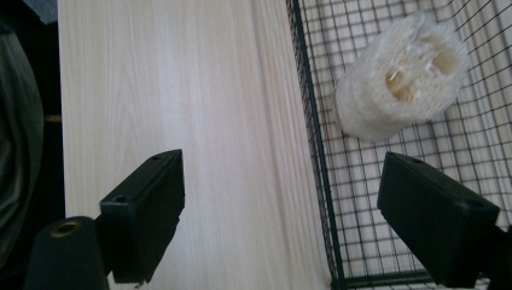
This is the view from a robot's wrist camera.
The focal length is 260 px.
Q1. Right or left: which direction should I push the pale loofah to close its gap with the photo's centre line?
A. right
B. left
A1. B. left

Q2. Were the pale loofah exchanged with an item placed at the very middle of the picture, in which direction, right or left, would the pale loofah be carried?
A. right
B. left
A2. B. left

